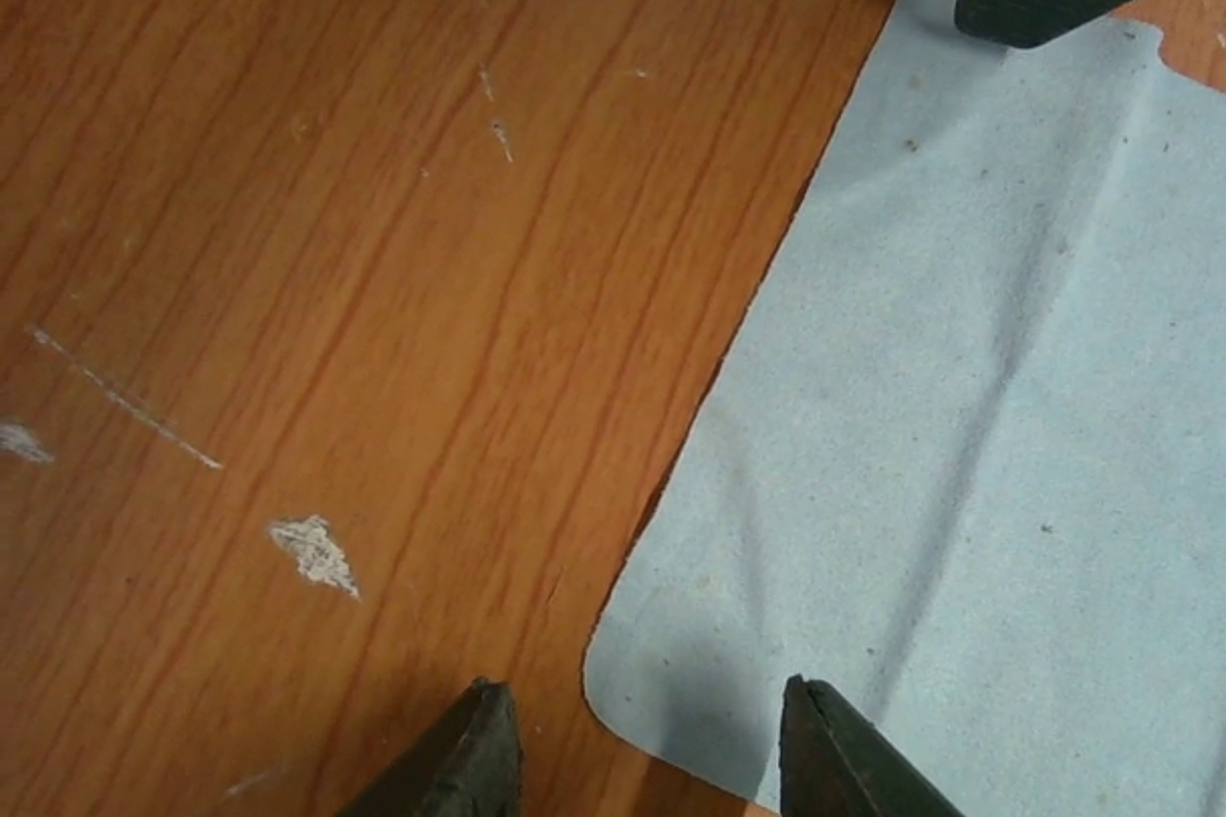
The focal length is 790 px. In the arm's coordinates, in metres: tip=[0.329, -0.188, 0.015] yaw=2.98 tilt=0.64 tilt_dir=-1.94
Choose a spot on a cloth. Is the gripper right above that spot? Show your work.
Cloth: pixel (1009, 422)
Going straight down, the gripper lands at: (642, 724)
Gap right in the image ≈ 0.055 m
Gap up in the image ≈ 0.041 m
Image right, in the arm's axes = (cos(yaw), sin(yaw)) = (cos(2.98), sin(2.98)) = (-0.987, 0.161)
Image up, in the arm's axes = (-sin(yaw), cos(yaw)) = (-0.161, -0.987)
Move = gap right · image right + gap up · image up = 0.055 · (-0.987, 0.161) + 0.041 · (-0.161, -0.987) = (-0.061, -0.032) m
Goal = tip + move = (0.329, -0.188) + (-0.061, -0.032) = (0.268, -0.220) m
Length of the move = √((-0.061)² + (-0.032)²) = 0.069 m
Lined up (within 0.02 m)? 0.069 ≥ 0.02, so no
